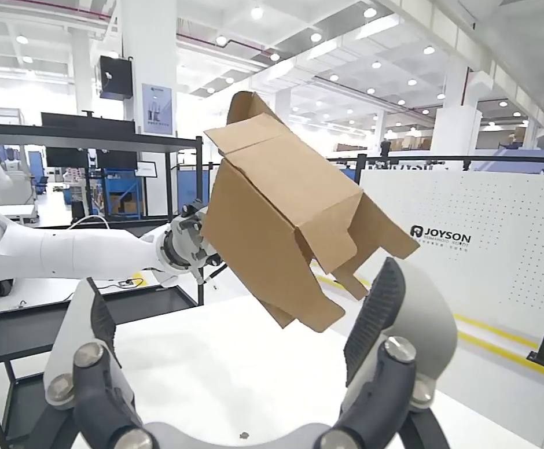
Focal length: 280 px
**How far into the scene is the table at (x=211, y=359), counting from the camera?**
53.6 cm

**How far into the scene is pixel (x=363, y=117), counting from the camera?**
694.2 cm

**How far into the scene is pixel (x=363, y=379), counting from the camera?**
7.5 cm

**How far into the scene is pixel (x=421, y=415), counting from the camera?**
7.6 cm

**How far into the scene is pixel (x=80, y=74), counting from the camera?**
419.6 cm

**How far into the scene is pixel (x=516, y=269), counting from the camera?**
159.6 cm

